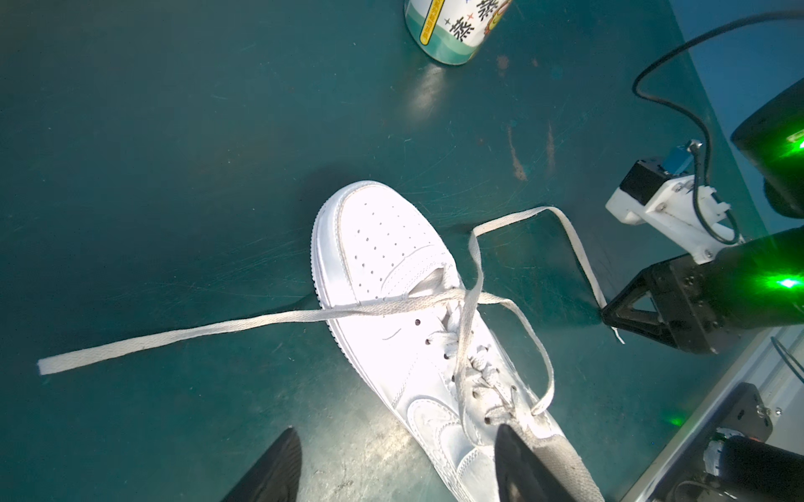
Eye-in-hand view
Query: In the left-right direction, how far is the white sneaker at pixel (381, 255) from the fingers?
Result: Left: 0.7 centimeters.
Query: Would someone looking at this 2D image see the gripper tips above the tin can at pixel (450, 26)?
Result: No.
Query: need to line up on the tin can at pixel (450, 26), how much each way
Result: Right: 4.8 centimeters and up: 15.4 centimeters.
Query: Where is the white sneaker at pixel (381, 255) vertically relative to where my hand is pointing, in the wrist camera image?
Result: Up: 1.9 centimeters.
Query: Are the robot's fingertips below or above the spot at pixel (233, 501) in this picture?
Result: Above.
